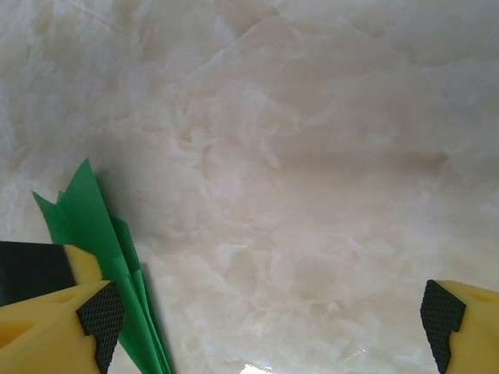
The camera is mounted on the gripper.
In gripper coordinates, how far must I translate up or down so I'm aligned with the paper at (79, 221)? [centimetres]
down 8.3
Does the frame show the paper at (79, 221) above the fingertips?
Yes
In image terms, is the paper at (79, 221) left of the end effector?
Yes
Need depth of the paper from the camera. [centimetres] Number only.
27.0
